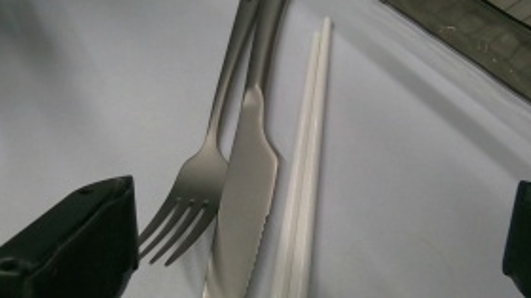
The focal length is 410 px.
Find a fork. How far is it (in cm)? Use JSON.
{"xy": [188, 209], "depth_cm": 16.7}
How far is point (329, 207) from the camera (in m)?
0.159
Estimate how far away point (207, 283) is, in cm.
15.0
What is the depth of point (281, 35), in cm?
21.0
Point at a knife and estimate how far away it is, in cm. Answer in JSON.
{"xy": [249, 186], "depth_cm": 16.7}
